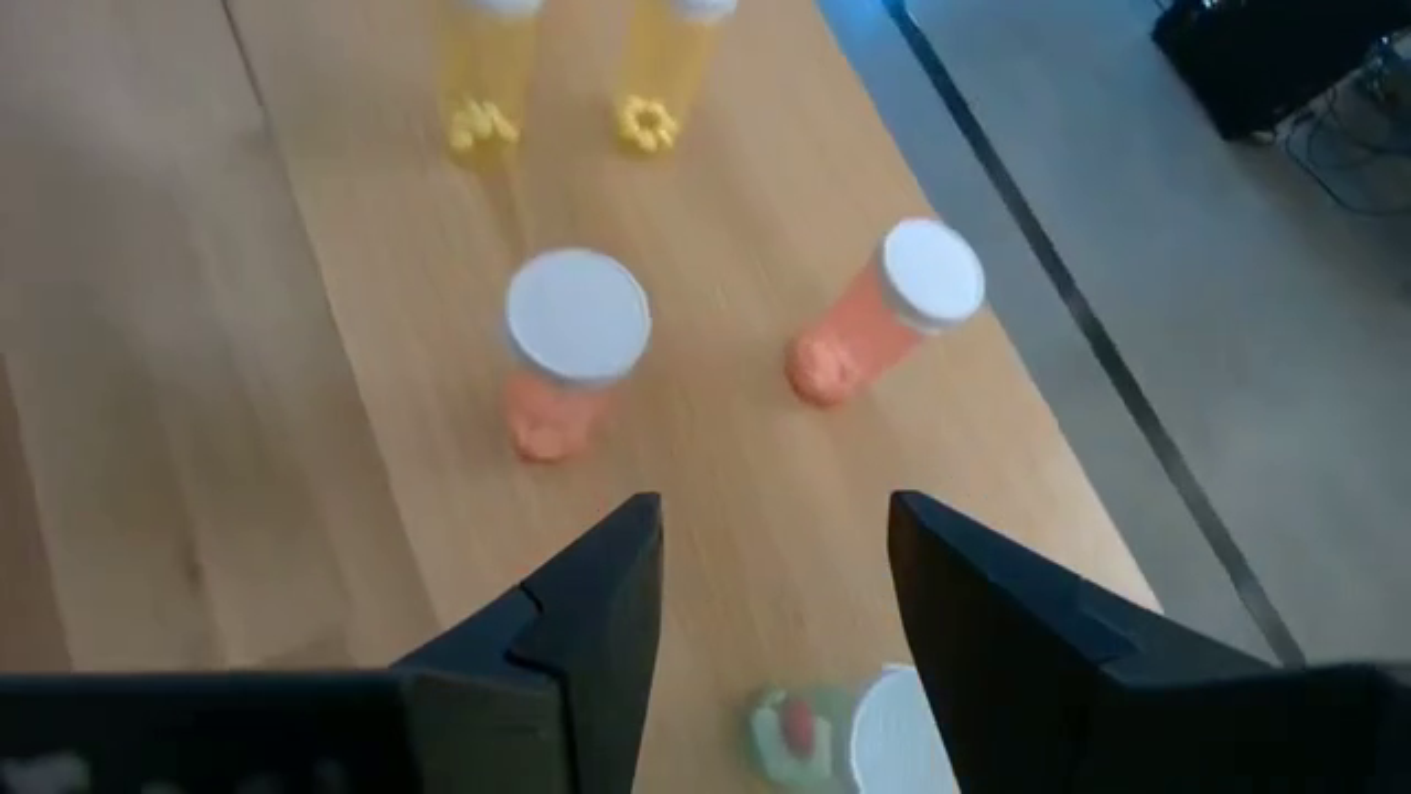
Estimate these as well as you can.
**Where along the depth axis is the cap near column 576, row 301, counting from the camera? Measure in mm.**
Around 131 mm.

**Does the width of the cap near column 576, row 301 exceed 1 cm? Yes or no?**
yes

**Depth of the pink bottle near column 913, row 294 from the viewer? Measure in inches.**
The pink bottle near column 913, row 294 sits about 6.2 in away.

